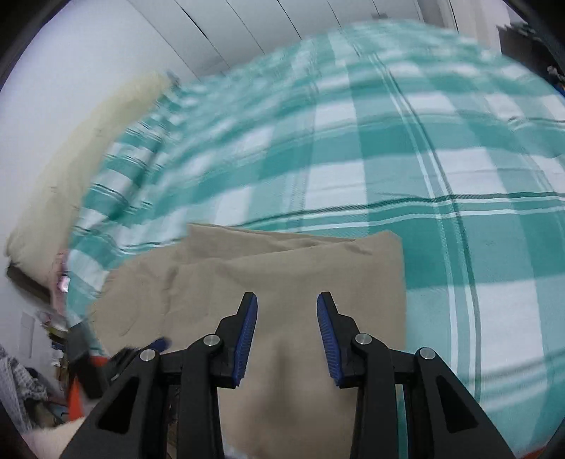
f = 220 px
checking depth order, the spot at column 433, row 299 or the spot at column 238, row 172 nearer the camera? Answer in a sentence.
The closer one is the spot at column 433, row 299.
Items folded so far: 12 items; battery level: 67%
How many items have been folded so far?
So far, 12 items have been folded.
Range to the spot at column 223, row 158? Answer in a sentence.
I'd say 432 millimeters.
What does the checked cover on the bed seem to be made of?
Woven fabric, possibly cotton
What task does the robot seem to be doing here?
Picking up or folding clothing
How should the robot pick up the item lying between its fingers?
Pinch a fold of it gently and lift slowly so it doesn't slip or drag the bedding along.
How far is the spot near column 283, row 268 from where the picture was taken? Answer in a sentence.
It's roughly 212 millimeters from the lens.
When you look at this photo, can you tell me which of the two, the spot at column 448, row 237 or the spot at column 183, row 79, is positioned farther away from the camera that took it? Answer in a sentence.
That would be the spot at column 183, row 79.
